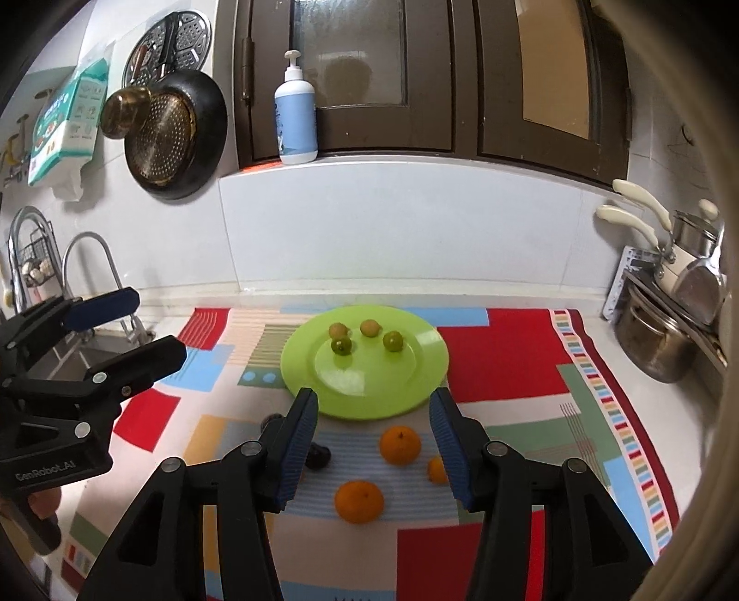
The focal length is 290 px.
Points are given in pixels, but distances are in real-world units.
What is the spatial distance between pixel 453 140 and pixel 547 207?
7.25 inches

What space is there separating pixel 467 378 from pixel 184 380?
1.305ft

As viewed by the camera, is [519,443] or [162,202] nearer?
[519,443]

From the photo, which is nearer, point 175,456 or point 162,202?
point 175,456

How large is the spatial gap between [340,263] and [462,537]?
0.40 meters

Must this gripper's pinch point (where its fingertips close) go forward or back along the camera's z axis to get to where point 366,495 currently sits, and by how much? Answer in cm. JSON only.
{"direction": "forward", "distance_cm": 6.9}

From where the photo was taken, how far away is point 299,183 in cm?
36.6

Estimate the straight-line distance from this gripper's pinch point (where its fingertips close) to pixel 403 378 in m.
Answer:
0.22

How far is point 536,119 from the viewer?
0.34 m

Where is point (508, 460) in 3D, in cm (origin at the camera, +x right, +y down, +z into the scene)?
(3.9, 4.1, 6.8)

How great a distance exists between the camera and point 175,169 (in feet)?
1.00

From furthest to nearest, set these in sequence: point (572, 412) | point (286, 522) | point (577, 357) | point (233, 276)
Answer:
1. point (233, 276)
2. point (577, 357)
3. point (572, 412)
4. point (286, 522)

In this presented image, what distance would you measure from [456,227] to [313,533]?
42.1 centimetres

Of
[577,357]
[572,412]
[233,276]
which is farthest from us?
[233,276]

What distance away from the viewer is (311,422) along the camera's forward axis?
0.342 ft

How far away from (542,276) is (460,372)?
246mm

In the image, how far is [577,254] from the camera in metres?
0.41

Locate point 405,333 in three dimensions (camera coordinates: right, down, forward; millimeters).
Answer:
(46, 22, 410)

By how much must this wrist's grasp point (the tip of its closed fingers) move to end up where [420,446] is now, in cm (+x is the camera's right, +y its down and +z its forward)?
(4.3, 8.5, 11.8)

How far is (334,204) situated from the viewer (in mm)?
385

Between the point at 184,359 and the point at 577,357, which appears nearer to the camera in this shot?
the point at 184,359

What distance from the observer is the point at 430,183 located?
362mm

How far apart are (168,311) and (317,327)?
1.151 feet

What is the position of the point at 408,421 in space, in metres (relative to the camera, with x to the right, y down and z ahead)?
(0.038, 0.114, 0.298)

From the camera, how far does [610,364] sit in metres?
0.34

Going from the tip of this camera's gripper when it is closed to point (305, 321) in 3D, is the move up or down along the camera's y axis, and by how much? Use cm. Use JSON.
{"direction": "up", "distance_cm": 3.1}

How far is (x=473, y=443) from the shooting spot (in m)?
0.08
